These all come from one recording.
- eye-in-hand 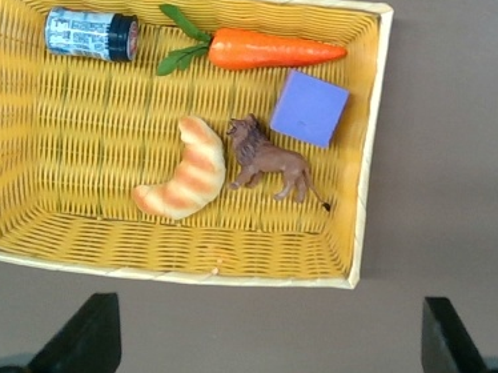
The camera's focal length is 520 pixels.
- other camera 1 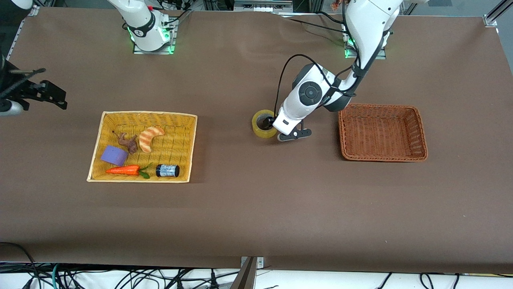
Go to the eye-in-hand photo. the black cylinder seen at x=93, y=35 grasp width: 4.3 centimeters
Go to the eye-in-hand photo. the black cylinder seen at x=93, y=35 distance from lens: 49.8 centimeters
